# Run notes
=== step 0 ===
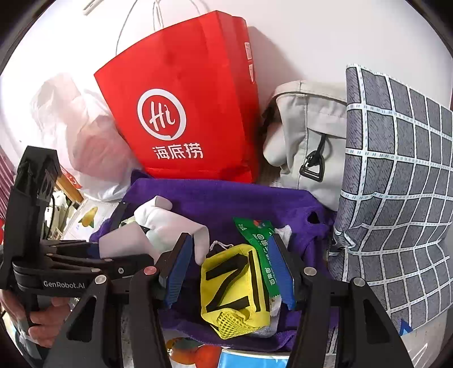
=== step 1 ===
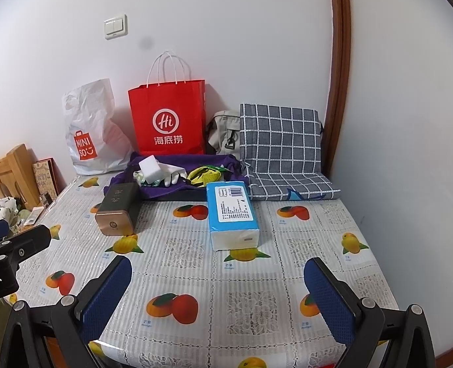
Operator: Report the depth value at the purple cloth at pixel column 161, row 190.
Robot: Approximately 0.485 m.
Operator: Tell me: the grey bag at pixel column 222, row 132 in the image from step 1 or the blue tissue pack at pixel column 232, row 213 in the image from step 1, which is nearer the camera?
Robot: The blue tissue pack is nearer the lens.
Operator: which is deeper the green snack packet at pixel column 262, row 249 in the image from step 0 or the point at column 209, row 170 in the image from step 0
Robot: The point at column 209, row 170 in the image from step 0 is farther.
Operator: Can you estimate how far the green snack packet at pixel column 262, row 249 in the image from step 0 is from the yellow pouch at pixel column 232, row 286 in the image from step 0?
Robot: Approximately 0.052 m.
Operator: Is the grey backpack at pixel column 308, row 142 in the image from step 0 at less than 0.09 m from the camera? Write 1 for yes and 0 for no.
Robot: 0
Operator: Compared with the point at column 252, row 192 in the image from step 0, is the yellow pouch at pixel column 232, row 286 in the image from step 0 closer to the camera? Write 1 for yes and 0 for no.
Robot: 1
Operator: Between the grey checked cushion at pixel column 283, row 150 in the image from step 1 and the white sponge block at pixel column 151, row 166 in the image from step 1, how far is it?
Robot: Around 0.391 m, point to point.
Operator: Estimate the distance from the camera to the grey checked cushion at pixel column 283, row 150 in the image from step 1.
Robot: Depth: 0.606 m.
